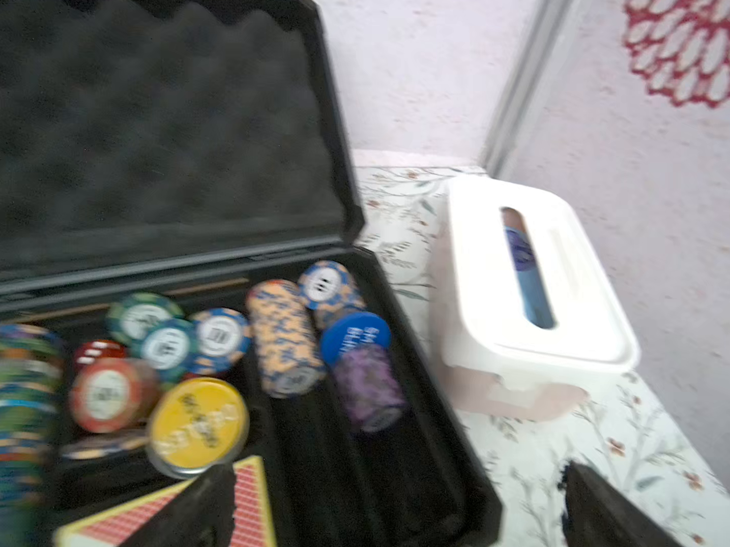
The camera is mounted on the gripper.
Describe the move, relative to the hand, that would put the fingertips at the red-backed card at (250,526).
(A) left 7.9 centimetres, then down 9.3 centimetres, then forward 4.5 centimetres
(B) right 7.9 centimetres, then up 9.3 centimetres, then forward 4.5 centimetres
(C) right 7.9 centimetres, then down 9.3 centimetres, then forward 4.5 centimetres
(D) left 7.9 centimetres, then up 9.3 centimetres, then forward 4.5 centimetres
Answer: (A) left 7.9 centimetres, then down 9.3 centimetres, then forward 4.5 centimetres
